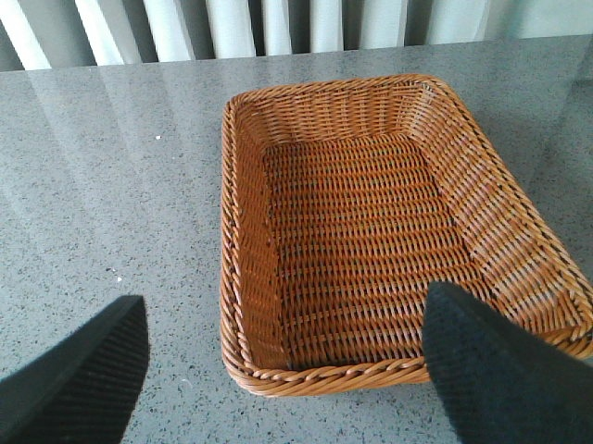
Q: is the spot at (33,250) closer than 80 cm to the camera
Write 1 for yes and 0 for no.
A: 1
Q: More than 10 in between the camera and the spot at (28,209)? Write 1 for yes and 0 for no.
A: 1
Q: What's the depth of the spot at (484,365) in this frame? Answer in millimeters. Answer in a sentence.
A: The range from the camera to the spot at (484,365) is 82 mm.
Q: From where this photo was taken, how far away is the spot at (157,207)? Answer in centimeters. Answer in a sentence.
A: The camera is separated from the spot at (157,207) by 46.2 cm.
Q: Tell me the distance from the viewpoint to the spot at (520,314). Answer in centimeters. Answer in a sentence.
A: Relative to the camera, the spot at (520,314) sits at a depth of 33.4 cm.
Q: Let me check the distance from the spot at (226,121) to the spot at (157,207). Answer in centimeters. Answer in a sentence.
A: The Euclidean distance from the spot at (226,121) to the spot at (157,207) measures 11.2 cm.
